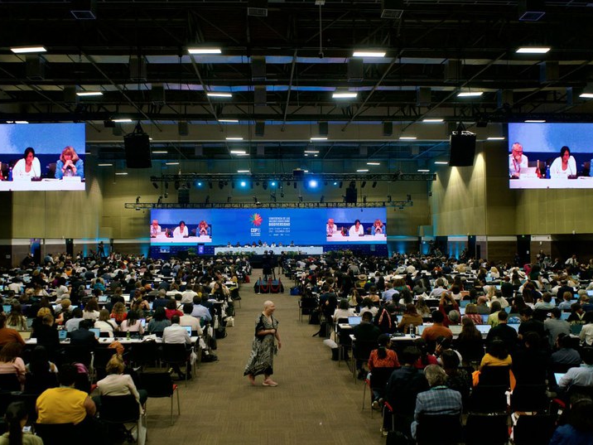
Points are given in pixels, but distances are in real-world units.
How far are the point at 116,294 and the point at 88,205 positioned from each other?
2524 centimetres

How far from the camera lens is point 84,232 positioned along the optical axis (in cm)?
3379

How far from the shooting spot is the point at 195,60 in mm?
17548

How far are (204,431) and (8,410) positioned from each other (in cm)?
305

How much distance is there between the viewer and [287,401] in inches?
304

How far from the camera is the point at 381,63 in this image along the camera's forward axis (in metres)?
17.8

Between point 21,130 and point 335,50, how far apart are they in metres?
9.16

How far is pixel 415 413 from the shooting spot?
4587mm

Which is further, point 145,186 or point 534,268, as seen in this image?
point 145,186

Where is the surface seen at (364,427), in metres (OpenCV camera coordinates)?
(0.81, 2.43, 6.58)

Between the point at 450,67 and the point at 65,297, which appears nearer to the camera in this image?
the point at 65,297

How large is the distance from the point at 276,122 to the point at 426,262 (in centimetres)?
1029

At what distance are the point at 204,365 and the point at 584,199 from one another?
20327 mm

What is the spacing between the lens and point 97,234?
37.0 meters

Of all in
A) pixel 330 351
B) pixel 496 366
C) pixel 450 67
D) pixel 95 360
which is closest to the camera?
pixel 496 366

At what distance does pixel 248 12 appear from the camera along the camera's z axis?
10.4 meters

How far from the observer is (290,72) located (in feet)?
59.1

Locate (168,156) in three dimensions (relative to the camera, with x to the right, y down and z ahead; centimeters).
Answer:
(-875, -453, 3780)

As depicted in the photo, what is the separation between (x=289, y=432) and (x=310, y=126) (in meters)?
23.0

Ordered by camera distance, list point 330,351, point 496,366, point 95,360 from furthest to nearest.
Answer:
1. point 330,351
2. point 95,360
3. point 496,366

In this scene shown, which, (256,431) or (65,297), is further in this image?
(65,297)

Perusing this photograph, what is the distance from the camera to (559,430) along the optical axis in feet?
12.0

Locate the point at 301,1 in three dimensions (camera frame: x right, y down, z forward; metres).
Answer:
(0.12, -5.13, 12.85)
